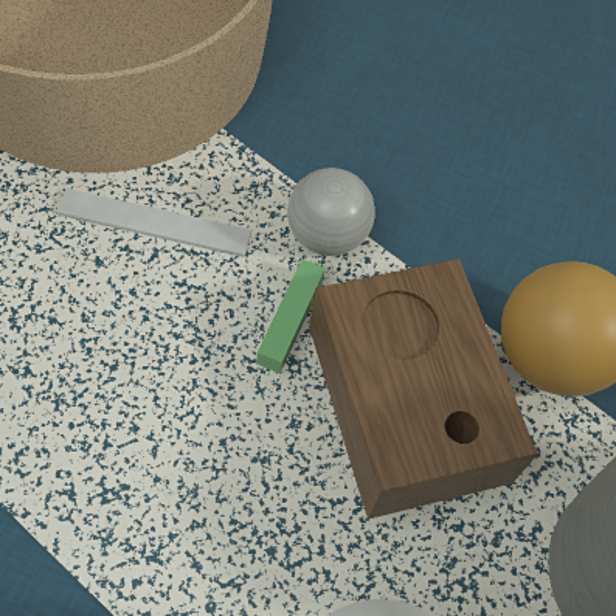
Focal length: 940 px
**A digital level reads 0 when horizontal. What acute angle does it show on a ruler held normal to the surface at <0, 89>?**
approx. 2 deg

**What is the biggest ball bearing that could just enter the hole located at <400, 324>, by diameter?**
approx. 4 cm

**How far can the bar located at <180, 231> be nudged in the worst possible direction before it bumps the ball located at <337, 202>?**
approx. 2 cm

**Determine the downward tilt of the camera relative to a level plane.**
approx. 61 deg

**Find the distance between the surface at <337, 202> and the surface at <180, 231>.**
approx. 9 cm

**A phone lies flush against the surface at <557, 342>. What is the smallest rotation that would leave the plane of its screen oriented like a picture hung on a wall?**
approx. 42 deg

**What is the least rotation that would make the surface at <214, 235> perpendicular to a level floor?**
approx. 90 deg

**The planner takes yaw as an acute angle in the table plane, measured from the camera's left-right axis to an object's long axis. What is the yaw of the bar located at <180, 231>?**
approx. 12 deg

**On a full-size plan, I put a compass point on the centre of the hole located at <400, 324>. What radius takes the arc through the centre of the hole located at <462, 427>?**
approx. 6 cm

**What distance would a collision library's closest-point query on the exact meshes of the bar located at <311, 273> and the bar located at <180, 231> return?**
approx. 3 cm

